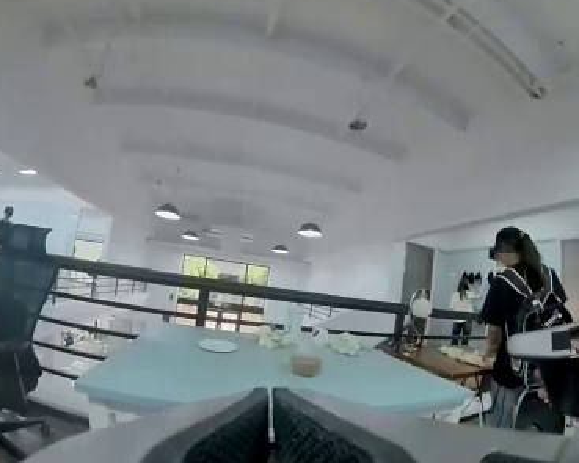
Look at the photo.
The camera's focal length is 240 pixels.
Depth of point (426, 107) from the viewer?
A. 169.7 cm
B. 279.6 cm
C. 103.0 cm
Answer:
B
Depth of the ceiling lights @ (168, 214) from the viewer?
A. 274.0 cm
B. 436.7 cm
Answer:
B
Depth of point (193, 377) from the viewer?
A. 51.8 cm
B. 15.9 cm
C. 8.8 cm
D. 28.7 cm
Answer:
A
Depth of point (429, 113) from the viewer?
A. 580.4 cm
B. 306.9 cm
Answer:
B
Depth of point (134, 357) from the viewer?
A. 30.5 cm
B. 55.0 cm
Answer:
B
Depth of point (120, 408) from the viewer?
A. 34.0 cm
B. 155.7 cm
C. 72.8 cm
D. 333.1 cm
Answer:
A
